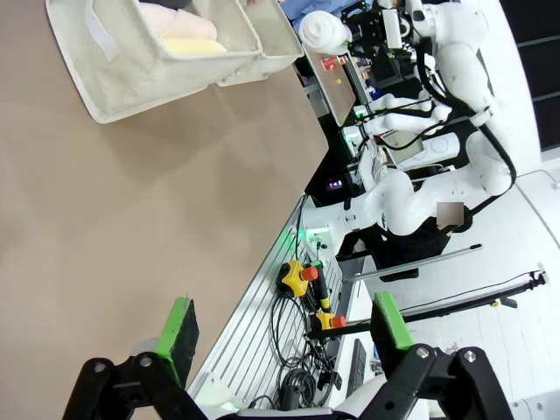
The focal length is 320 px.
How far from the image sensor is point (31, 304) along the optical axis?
217 mm

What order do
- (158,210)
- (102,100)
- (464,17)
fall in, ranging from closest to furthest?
1. (102,100)
2. (158,210)
3. (464,17)

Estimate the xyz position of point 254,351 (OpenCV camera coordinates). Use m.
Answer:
(-0.059, 0.317, 0.691)

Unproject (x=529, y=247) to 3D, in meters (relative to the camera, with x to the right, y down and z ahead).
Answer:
(2.742, 0.352, 2.694)

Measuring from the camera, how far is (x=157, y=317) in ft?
1.13

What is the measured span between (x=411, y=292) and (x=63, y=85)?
3482 mm

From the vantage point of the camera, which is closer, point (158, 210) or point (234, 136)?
point (158, 210)

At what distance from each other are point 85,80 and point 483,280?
3500 millimetres

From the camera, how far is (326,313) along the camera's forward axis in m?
0.98

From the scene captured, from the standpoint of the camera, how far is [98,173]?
321 mm

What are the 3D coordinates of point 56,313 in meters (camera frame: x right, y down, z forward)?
(-0.210, 0.093, 0.237)

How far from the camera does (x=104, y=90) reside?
1.012ft

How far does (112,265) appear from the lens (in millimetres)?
311

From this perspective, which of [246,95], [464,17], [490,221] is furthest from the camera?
[490,221]

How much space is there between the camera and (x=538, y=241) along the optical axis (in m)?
2.67

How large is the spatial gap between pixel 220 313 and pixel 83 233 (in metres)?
0.23

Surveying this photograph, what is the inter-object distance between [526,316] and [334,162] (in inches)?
91.01

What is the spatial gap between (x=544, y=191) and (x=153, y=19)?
4593 mm

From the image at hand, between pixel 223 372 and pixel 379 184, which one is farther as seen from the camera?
pixel 379 184

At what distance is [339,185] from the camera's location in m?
2.60

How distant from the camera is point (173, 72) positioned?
0.31 meters

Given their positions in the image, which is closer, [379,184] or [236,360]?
[236,360]

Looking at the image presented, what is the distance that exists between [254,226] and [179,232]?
0.19 meters
